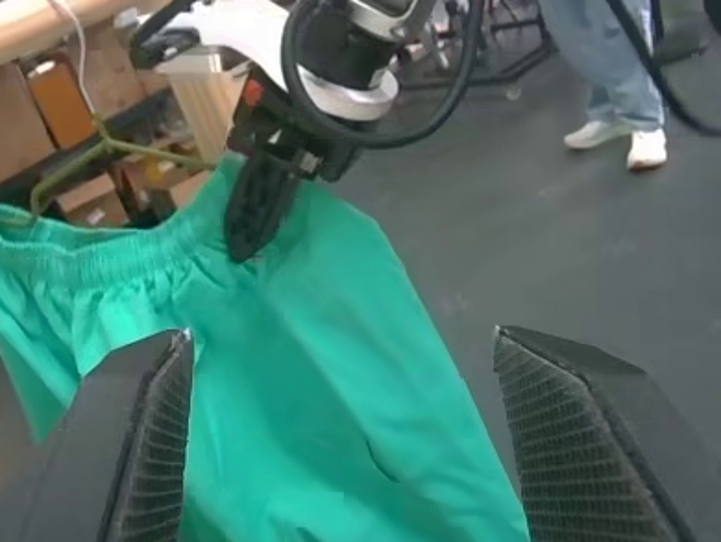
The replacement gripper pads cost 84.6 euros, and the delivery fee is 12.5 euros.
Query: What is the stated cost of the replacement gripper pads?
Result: The replacement gripper pads cost 84.6 euros.
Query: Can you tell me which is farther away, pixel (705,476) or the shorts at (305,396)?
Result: I'd go with the shorts at (305,396).
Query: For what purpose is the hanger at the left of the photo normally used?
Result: It is normally used to hang up clothing.
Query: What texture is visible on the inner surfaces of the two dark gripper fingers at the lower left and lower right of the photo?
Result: A ridged, grid-like texture
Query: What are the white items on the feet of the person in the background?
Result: Shoes
